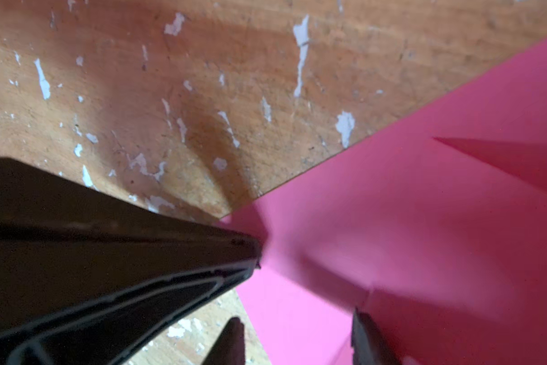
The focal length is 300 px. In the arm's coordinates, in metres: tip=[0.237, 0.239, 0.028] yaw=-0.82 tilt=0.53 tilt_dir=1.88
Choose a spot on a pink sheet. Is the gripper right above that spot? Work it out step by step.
Pink sheet: pixel (526, 226)
Spot straight below the gripper: (319, 303)
Error right in the picture ≈ 0.054 m
Error up in the picture ≈ 0.040 m
Picture right, in the arm's axes = (cos(yaw), sin(yaw)) = (cos(-0.82), sin(-0.82)) = (0.682, -0.731)
Picture up, in the arm's axes = (-sin(yaw), cos(yaw)) = (0.731, 0.682)
Move = error right * picture right + error up * picture up = 0.054 * (0.682, -0.731) + 0.040 * (0.731, 0.682) = (0.066, -0.012) m
New position = tip + move = (0.237, 0.239) + (0.066, -0.012) = (0.303, 0.227) m
Distance to move = sqrt(0.066^2 + (-0.012)^2) = 0.067 m
Lined up (within 0.02 m)? 0.067 >= 0.02, so no
